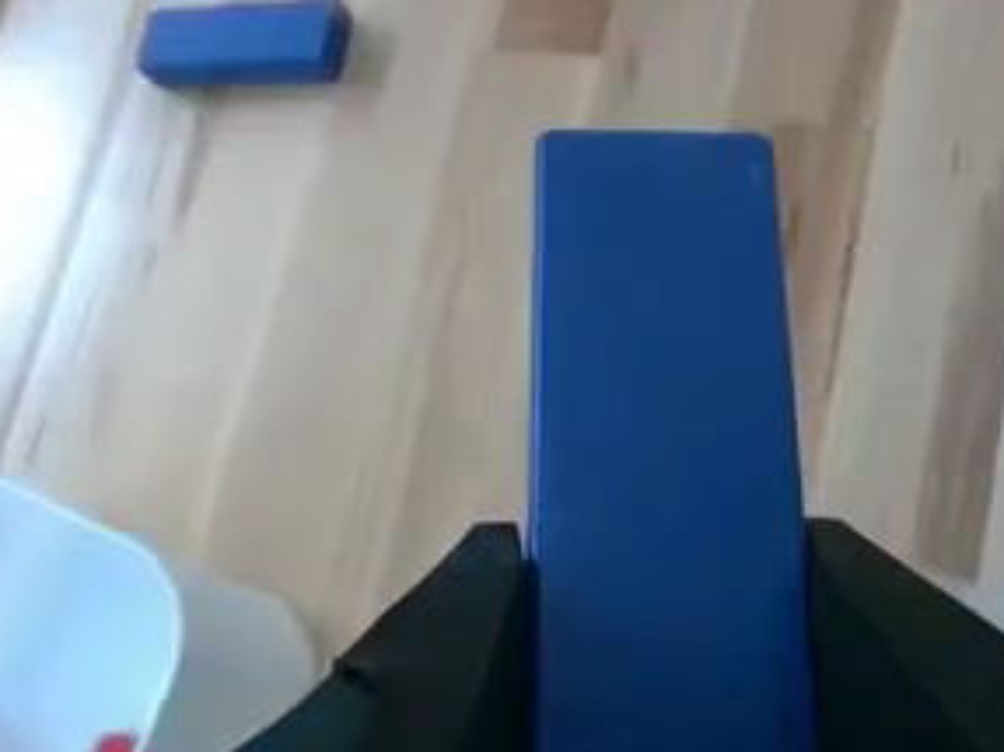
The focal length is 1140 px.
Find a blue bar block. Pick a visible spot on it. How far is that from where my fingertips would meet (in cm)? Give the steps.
Where the fingertips would meet: pixel (662, 587), depth ≈ 11.0 cm
Blue bar block: pixel (652, 519), depth ≈ 9.8 cm
Ahead = object depth − fingertip depth = 9.8 − 11.0 = -1.2 cm
Right of the fingertips ≈ -0.2 cm
Down from the fingertips ≈ -0.8 cm
Straight-line distance = √(ahead² + right² + down²) = √((-1.2)² + (-0.2)² + (-0.8)²) = 1.5 cm
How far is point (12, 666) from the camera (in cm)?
35.9
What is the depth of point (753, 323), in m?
0.106
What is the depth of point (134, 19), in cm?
42.3
